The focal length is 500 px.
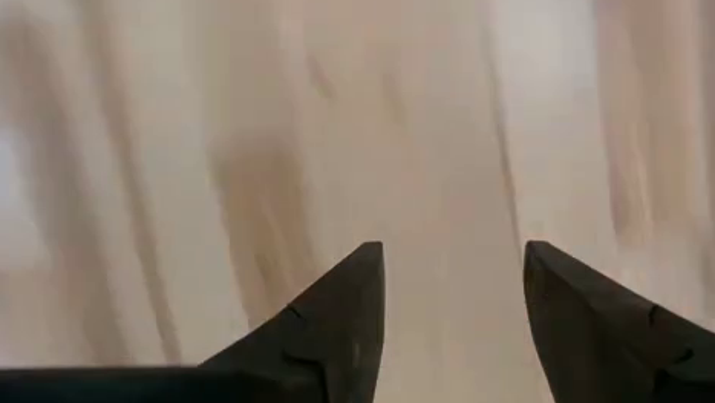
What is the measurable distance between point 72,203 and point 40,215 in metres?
0.017

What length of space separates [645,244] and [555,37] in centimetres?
10.2

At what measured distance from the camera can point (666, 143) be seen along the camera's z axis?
205mm

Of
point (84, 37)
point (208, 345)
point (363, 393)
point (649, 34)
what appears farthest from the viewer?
point (208, 345)

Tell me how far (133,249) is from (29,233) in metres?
0.050

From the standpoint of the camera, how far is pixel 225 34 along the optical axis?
0.721 ft

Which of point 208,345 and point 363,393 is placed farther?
point 208,345

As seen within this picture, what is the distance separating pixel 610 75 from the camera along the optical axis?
0.203 meters

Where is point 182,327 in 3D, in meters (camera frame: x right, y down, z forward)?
(-0.082, 0.060, 0.249)

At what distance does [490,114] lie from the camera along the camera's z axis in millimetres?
213

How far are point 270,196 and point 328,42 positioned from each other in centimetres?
7.4

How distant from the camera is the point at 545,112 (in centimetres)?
20.9

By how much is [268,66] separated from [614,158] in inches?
6.21

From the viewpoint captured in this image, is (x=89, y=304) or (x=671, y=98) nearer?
(x=671, y=98)

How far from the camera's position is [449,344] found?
0.235 metres

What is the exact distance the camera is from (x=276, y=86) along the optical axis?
8.72 inches

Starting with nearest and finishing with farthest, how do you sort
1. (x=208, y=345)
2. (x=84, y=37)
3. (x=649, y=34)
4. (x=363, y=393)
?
(x=363, y=393) < (x=649, y=34) < (x=84, y=37) < (x=208, y=345)

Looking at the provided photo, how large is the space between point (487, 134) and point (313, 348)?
6.69 inches

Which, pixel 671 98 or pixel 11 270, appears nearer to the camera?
pixel 671 98

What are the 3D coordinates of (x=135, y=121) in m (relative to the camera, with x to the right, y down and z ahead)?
(-0.099, -0.036, 0.232)

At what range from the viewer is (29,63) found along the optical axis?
23.3cm

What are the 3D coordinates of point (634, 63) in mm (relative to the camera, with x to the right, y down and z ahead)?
(119, -59, 201)

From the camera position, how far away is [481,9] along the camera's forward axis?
20.5 centimetres
